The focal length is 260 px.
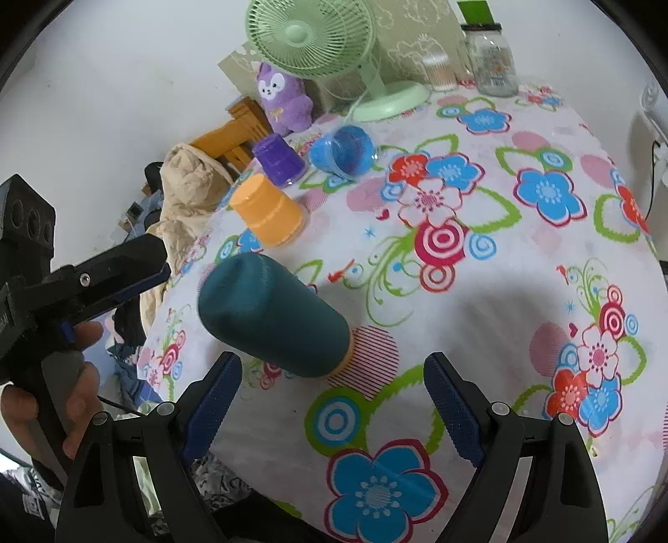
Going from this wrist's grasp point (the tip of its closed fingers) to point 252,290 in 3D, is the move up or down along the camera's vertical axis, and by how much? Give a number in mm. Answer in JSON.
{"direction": "up", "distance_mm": 34}

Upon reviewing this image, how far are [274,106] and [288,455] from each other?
2.139ft

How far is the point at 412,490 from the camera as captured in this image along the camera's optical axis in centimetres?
12.2

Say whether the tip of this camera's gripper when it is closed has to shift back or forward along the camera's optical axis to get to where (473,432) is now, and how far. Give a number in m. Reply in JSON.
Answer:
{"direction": "back", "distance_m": 0.067}

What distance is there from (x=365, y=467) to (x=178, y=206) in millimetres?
911

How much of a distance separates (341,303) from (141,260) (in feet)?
0.557

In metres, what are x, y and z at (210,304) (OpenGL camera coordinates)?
(-0.066, -0.010, -0.129)

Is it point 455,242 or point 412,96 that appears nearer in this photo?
point 455,242

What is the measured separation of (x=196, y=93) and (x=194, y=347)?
782mm

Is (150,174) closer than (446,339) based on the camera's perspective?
No

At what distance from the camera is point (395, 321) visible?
0.637 ft

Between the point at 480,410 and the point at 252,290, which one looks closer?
the point at 480,410

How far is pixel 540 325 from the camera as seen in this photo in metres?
0.134

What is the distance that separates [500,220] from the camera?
18.8 cm

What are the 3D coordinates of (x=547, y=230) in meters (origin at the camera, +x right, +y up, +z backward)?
(0.185, 0.047, -0.159)

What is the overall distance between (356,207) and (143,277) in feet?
0.788

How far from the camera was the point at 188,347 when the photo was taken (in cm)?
31.1

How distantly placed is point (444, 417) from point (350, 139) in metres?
0.338

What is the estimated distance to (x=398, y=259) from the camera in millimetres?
221

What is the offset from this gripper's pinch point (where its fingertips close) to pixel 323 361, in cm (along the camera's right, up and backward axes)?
(-0.7, -1.5, -4.1)

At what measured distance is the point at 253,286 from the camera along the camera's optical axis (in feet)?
0.402

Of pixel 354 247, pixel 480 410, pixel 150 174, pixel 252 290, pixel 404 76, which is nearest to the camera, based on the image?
pixel 480 410

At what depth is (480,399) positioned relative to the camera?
74mm

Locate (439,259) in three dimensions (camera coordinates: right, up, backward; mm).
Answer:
(90, 22, -201)

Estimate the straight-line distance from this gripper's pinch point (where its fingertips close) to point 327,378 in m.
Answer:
0.077

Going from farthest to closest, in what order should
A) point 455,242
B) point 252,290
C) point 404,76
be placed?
point 404,76 → point 455,242 → point 252,290

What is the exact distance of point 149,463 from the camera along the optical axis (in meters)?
0.042
